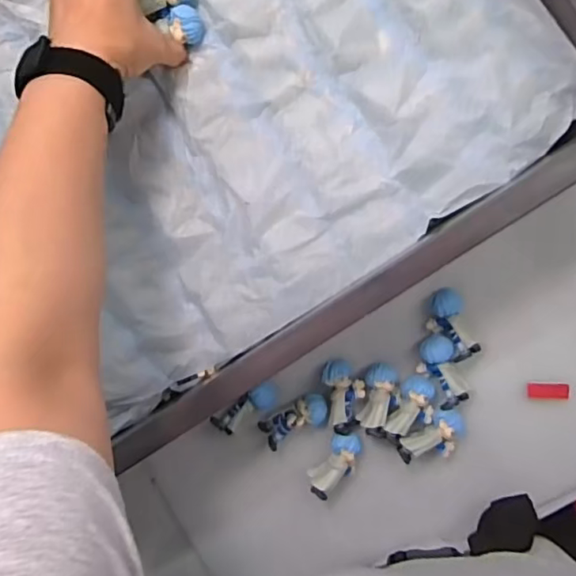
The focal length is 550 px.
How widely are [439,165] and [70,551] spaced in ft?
1.160

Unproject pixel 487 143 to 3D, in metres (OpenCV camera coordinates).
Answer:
(0.150, -0.109, 0.413)

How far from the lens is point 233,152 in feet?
1.426

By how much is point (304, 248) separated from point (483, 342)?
191 millimetres

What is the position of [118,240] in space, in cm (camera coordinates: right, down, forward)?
(-13.8, -3.9, 44.5)

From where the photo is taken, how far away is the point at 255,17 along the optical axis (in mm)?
441

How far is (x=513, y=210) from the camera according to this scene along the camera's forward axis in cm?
37.4

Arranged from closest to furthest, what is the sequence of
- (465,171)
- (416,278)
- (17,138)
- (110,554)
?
(110,554) → (17,138) → (416,278) → (465,171)

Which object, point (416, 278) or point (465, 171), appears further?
point (465, 171)

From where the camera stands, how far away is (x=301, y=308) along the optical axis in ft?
1.420

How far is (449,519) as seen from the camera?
48.6 cm

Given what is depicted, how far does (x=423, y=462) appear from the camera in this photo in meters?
0.499

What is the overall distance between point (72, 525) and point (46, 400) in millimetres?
63

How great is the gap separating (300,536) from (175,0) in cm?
47.8

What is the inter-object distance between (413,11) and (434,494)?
15.94 inches

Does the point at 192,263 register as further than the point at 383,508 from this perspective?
No

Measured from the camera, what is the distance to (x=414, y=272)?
0.376 m

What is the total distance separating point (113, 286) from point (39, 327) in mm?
183

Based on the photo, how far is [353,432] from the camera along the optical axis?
1.594 ft

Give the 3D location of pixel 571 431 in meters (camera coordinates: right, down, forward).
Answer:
(0.249, 0.126, 0.481)

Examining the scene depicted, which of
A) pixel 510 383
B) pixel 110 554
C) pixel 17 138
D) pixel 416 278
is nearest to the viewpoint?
pixel 110 554

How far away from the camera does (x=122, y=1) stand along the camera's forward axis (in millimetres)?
367

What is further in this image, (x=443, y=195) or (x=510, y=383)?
(x=510, y=383)
